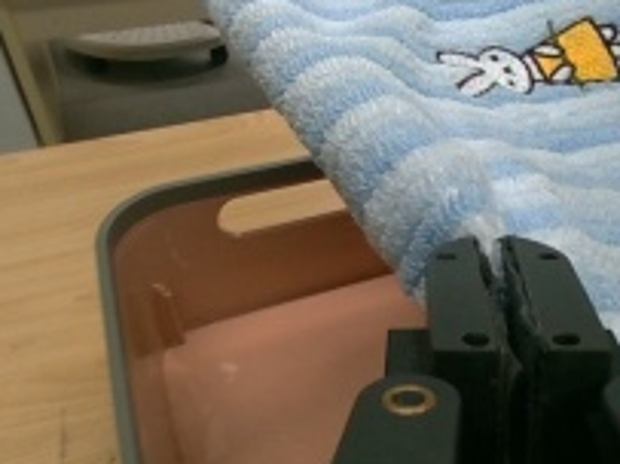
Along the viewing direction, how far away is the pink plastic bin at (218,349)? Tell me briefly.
Depth: 364mm.
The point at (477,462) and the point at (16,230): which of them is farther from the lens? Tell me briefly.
The point at (16,230) lies farther out.
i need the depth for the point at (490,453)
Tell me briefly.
Close to 78mm.
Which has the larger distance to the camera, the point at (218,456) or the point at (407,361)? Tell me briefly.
The point at (218,456) is deeper.
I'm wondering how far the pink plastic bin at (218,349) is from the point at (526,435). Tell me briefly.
My estimate is 297mm.
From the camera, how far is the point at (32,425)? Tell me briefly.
Looks like 339mm.
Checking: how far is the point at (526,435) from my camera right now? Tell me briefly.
About 79mm from the camera.
